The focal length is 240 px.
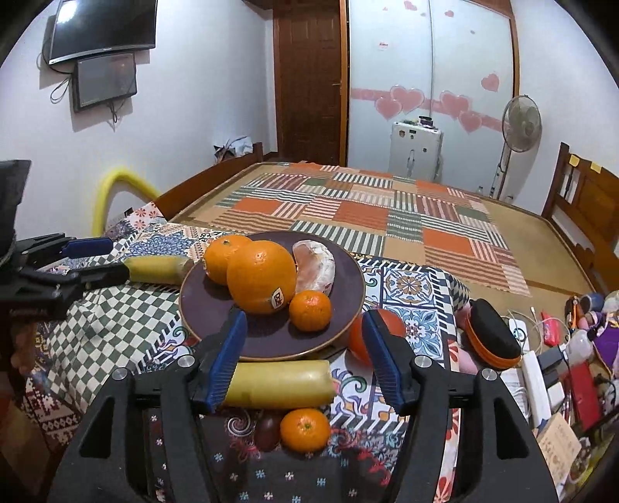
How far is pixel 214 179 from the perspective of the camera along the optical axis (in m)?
1.020

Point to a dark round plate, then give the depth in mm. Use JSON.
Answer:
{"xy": [217, 309], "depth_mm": 229}

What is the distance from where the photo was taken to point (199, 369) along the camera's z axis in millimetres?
71

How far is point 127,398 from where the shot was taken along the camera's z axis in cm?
5.0

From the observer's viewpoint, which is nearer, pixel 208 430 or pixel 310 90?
pixel 208 430

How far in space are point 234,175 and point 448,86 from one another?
1783 mm

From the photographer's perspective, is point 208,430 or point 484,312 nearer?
point 208,430

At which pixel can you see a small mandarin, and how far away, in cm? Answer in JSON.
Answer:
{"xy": [310, 311], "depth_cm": 19.1}

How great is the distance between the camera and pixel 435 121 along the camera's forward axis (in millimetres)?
1499

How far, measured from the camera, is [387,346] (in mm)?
85

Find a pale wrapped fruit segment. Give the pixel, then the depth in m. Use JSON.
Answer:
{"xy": [315, 266], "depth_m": 0.251}

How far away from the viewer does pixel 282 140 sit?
2.654 meters

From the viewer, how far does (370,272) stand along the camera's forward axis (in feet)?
0.942

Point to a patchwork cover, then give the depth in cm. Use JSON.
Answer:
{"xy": [368, 209], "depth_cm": 83.6}

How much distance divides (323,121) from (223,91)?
1.170 metres

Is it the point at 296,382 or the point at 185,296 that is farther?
the point at 185,296

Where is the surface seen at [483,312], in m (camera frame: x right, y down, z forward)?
(0.321, 0.099, 0.325)

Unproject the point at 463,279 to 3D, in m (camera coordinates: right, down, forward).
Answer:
(0.426, 0.060, 0.528)

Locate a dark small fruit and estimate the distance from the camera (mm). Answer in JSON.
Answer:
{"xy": [267, 428], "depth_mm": 133}

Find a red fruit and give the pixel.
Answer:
(390, 323)

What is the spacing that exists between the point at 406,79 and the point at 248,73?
5.062ft

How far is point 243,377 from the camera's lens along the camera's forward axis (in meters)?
0.148

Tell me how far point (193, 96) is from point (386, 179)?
1.503m
